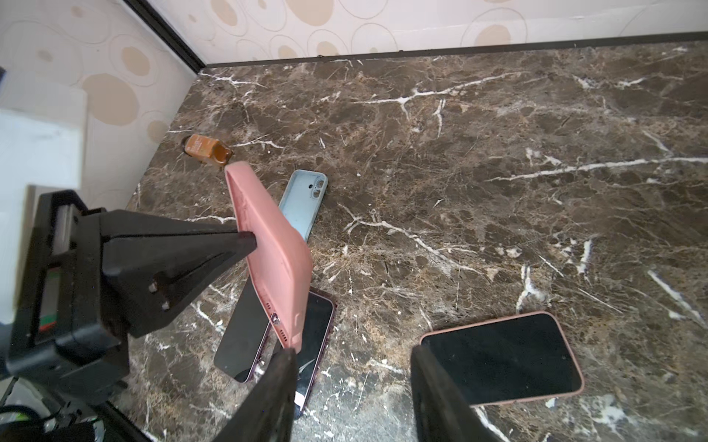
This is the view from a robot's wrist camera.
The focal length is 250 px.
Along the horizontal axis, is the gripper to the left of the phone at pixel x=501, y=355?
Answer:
Yes.
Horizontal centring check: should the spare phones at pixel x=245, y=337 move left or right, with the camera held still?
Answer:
Right.
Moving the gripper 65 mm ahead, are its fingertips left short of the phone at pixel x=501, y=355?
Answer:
Yes.
